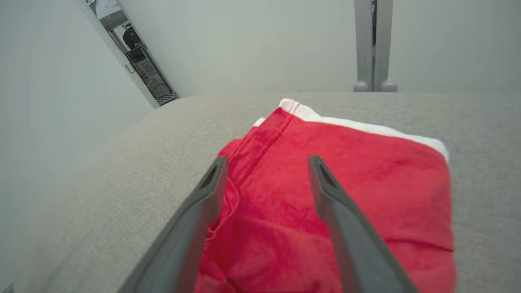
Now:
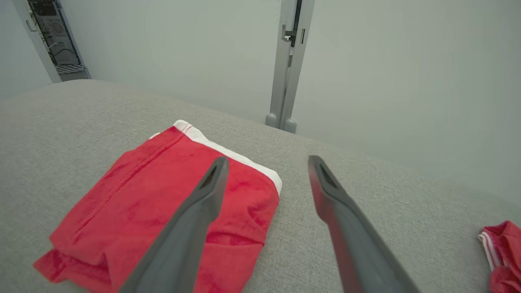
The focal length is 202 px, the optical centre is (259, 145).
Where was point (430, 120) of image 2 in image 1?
out of view
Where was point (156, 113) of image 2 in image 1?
[244, 110]
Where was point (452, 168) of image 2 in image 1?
out of view
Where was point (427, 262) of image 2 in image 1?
out of view
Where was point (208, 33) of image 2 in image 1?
[271, 18]
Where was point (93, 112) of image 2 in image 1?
[190, 123]
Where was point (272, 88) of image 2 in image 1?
[358, 52]
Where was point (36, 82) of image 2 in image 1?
[144, 114]
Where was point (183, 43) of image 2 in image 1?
[249, 39]
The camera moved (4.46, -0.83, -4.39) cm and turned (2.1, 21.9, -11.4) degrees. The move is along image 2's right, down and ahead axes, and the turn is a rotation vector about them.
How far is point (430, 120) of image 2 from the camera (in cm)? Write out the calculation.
Same point in image 1: out of view, so can't triangulate
Depth by eye: about 50.8 cm
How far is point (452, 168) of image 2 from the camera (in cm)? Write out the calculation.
Same point in image 1: out of view, so can't triangulate
Depth by eye: about 54.8 cm
